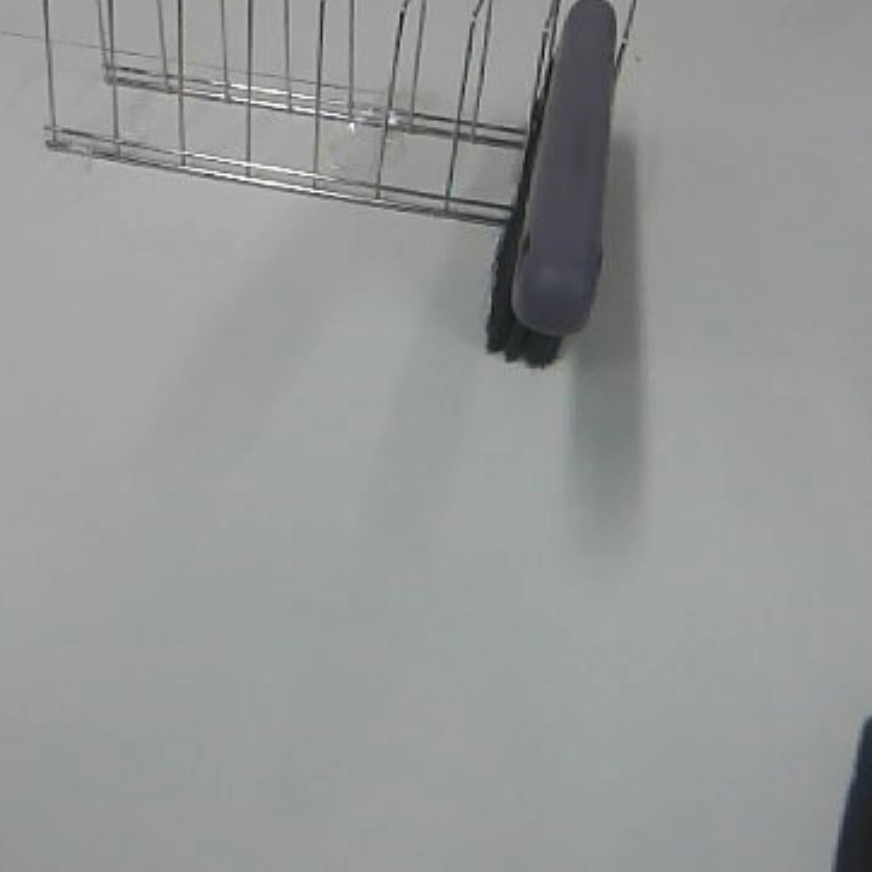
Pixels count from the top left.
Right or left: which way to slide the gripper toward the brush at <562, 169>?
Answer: right
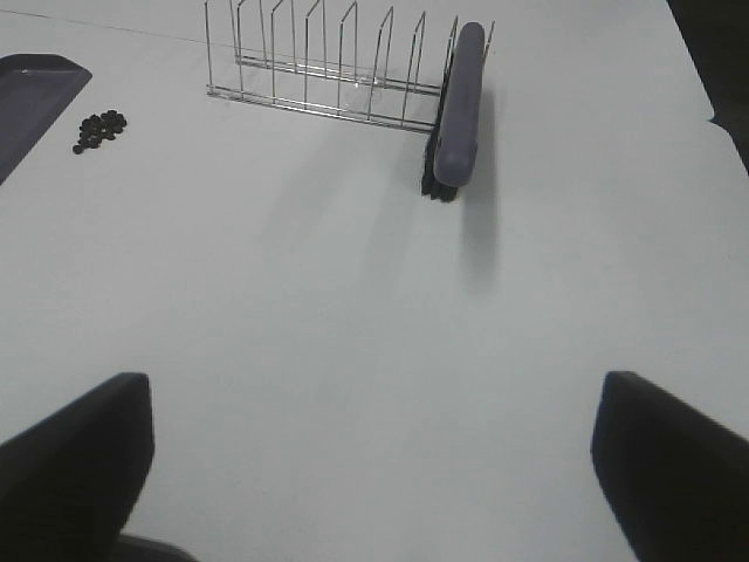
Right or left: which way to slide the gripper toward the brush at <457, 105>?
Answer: right
